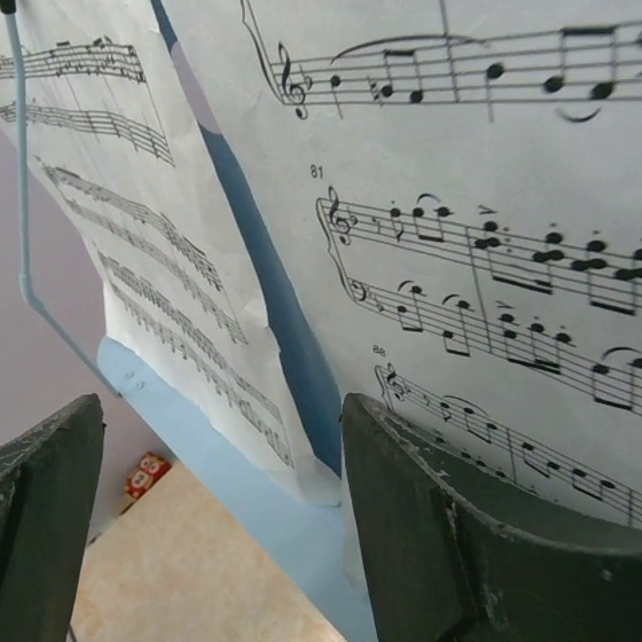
Along the gripper's pointing direction, the page at pixel <122, 166> lies ahead of the fingertips by 77 mm.
Compared with the fingertips, the page at pixel <122, 166> sits off to the side by 33 mm left.
